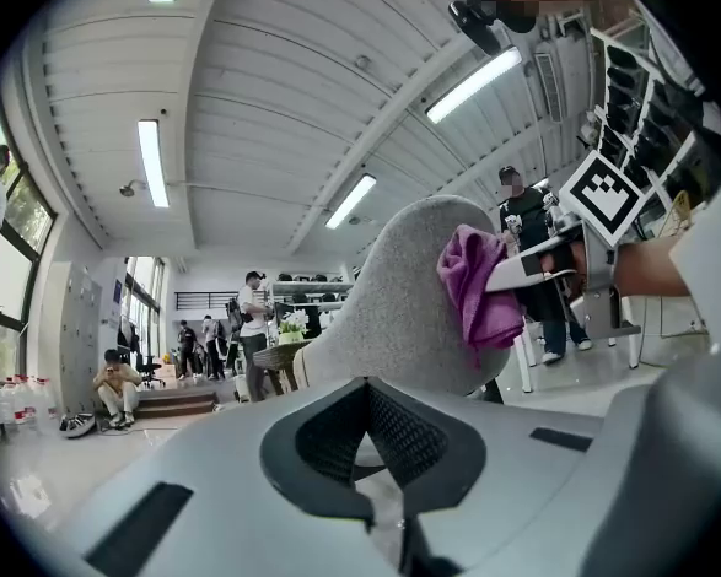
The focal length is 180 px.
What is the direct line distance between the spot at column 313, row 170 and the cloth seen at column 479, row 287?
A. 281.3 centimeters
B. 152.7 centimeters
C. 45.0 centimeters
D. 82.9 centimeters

A. 281.3 centimeters

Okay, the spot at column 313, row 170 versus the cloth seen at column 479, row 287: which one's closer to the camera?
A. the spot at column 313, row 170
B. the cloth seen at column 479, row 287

B. the cloth seen at column 479, row 287

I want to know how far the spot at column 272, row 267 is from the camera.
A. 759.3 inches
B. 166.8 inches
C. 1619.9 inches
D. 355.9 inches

B. 166.8 inches

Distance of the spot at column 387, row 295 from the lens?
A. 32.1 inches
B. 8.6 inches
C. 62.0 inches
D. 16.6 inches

B. 8.6 inches

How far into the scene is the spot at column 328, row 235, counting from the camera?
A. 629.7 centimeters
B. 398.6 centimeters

B. 398.6 centimeters

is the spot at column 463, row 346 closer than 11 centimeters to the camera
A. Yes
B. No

B. No

